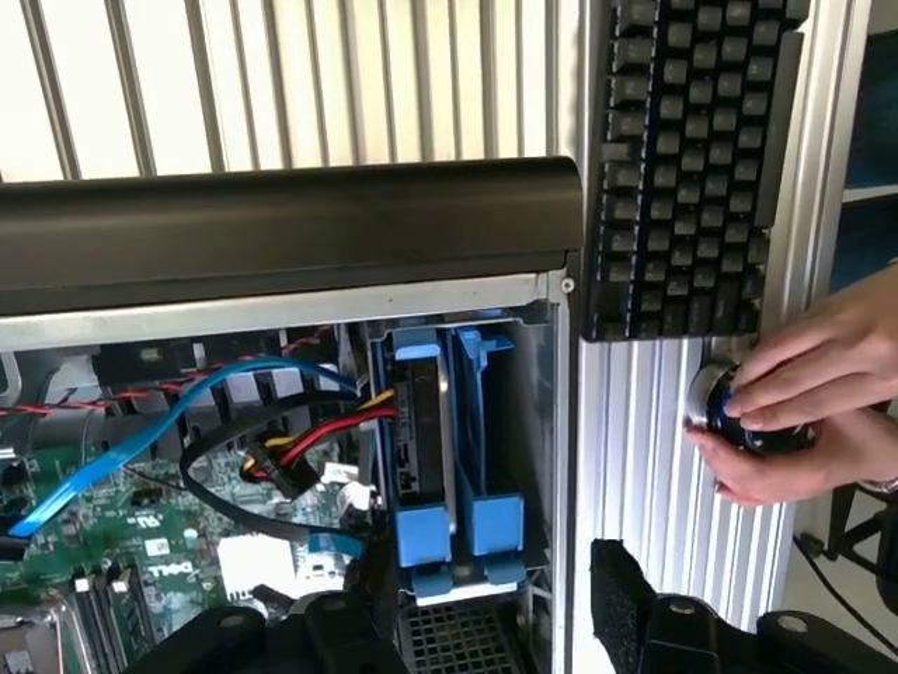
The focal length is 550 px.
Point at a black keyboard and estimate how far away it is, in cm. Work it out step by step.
Location: (699, 73)
Opposite edges: (594, 162), (780, 176)
Size in the image = sqrt((780 - 594)^2 + (176 - 162)^2) = 187 px
True size: about 12.0 cm
Depth = focal length * true size / size in the image = 550 * 12.0 / 187 = 35.3 cm
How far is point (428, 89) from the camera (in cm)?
32.7
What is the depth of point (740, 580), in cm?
48.1
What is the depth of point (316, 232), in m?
0.17
